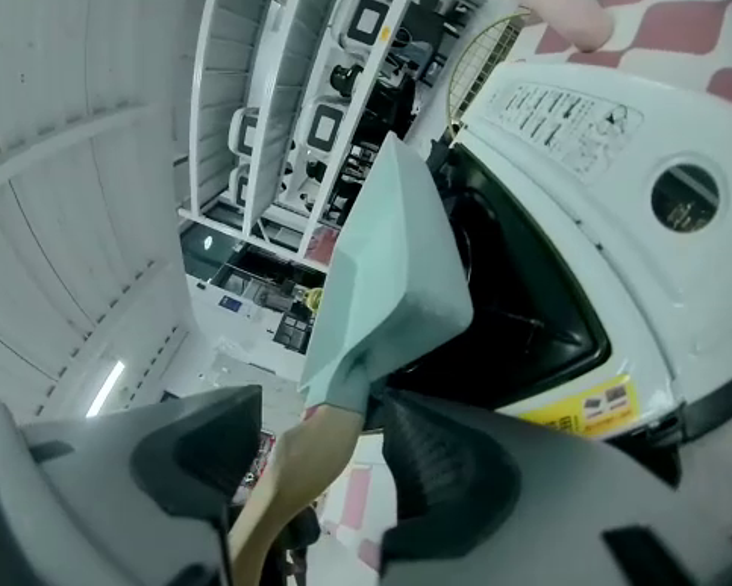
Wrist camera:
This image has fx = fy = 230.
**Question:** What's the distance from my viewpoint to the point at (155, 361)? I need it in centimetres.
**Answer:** 289.3 cm

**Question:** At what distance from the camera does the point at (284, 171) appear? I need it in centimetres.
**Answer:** 159.9 cm

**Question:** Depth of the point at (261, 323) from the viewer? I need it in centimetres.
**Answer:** 445.9 cm

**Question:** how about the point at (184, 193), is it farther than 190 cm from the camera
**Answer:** Yep

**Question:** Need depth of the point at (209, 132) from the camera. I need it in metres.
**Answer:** 1.006 m

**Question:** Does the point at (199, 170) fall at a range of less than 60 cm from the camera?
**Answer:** Nope

